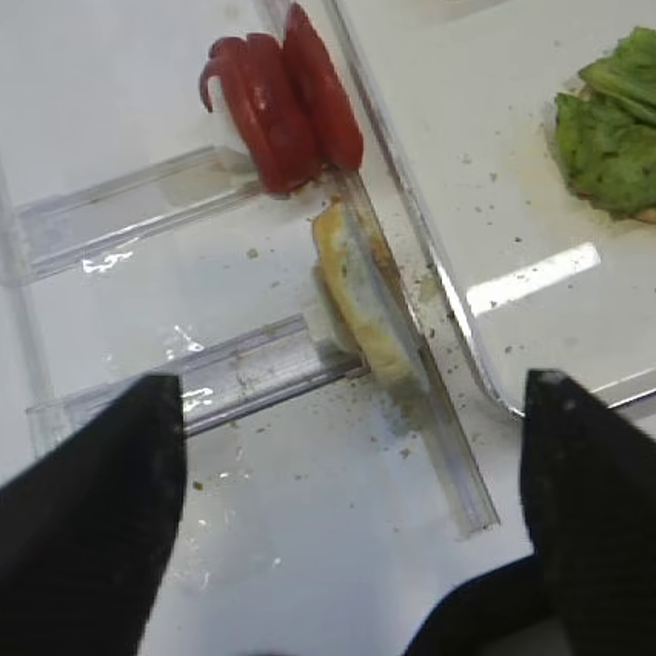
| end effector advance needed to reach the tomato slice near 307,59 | 24.5 cm |
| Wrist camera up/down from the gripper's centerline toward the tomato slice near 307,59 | Up |
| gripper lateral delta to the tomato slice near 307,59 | Left: 1.7 cm |
